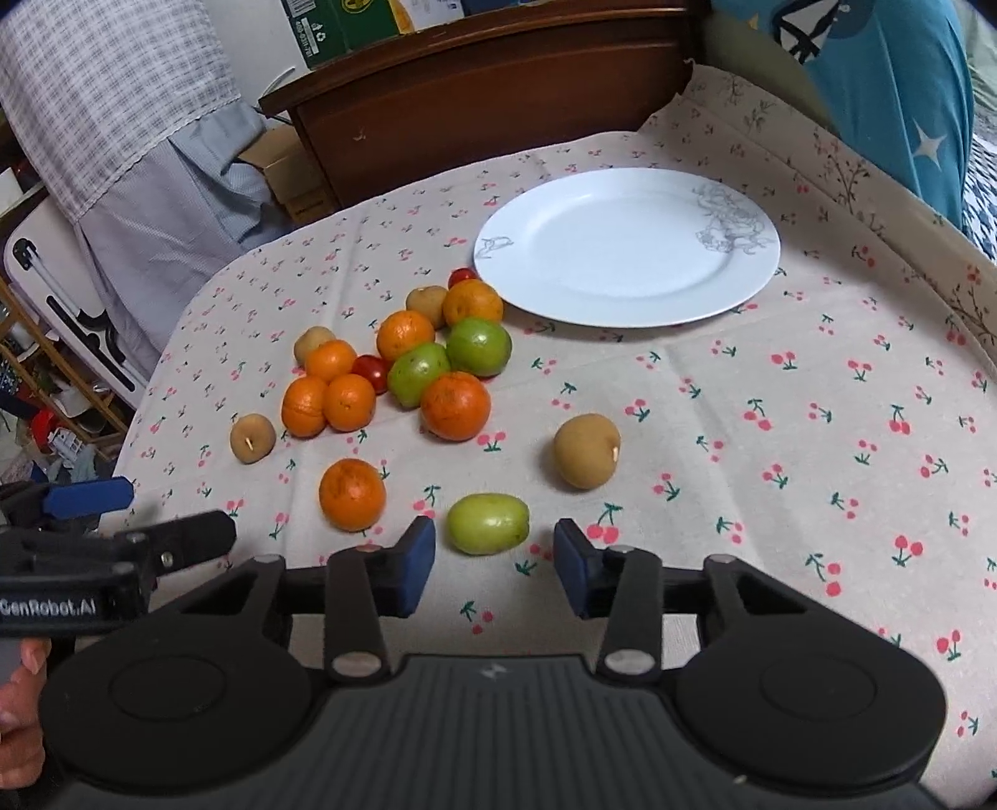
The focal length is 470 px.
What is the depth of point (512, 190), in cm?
38.2
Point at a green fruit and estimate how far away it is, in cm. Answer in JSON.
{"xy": [486, 521], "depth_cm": 16.8}
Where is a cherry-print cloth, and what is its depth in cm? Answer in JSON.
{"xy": [815, 431], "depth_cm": 16.9}
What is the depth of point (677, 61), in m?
0.347
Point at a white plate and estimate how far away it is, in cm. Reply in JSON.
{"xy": [614, 248], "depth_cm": 28.3}
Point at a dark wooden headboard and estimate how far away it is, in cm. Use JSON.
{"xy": [410, 108], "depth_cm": 41.3}
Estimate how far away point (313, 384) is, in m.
0.240
